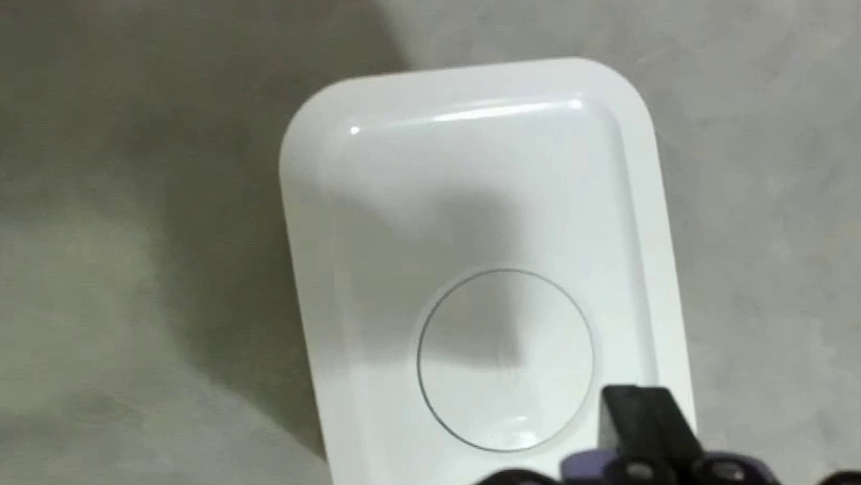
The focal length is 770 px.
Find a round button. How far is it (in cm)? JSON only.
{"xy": [504, 358], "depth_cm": 21.2}
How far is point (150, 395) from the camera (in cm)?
34.3
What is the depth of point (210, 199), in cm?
34.3
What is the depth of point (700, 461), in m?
0.131
